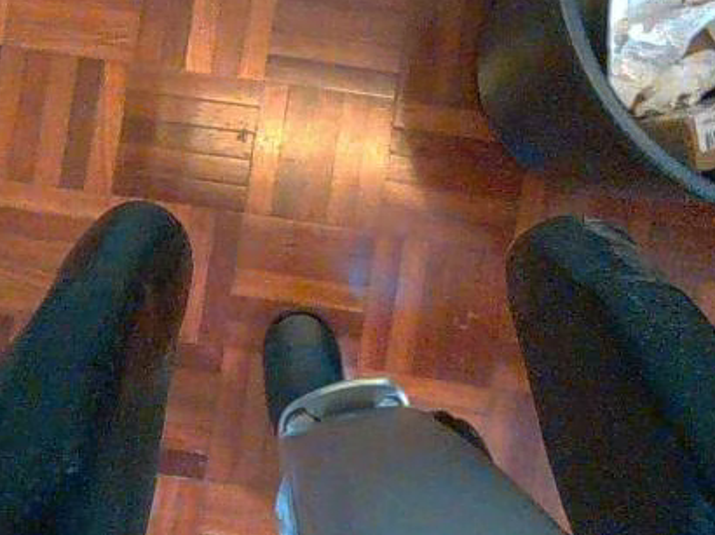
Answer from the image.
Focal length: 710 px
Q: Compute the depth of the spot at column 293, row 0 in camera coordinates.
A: 0.631 metres
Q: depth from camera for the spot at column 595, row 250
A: 0.093 metres
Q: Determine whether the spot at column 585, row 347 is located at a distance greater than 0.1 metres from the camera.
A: no
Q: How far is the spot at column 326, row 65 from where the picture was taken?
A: 0.636 metres
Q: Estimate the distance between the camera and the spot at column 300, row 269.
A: 0.643 metres
